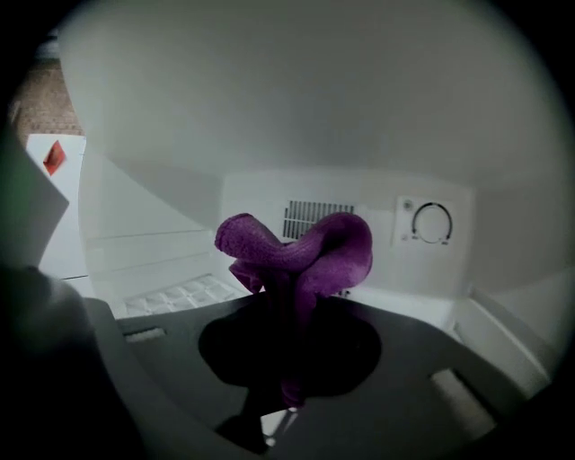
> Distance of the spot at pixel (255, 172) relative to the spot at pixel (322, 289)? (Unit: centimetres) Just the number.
15.3
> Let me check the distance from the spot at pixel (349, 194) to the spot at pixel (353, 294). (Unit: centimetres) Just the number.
10.4
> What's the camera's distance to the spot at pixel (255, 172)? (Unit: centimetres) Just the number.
16.4
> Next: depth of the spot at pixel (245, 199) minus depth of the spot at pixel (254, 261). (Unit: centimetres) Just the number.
9.1
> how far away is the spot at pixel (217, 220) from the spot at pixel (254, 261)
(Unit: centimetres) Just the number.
16.7
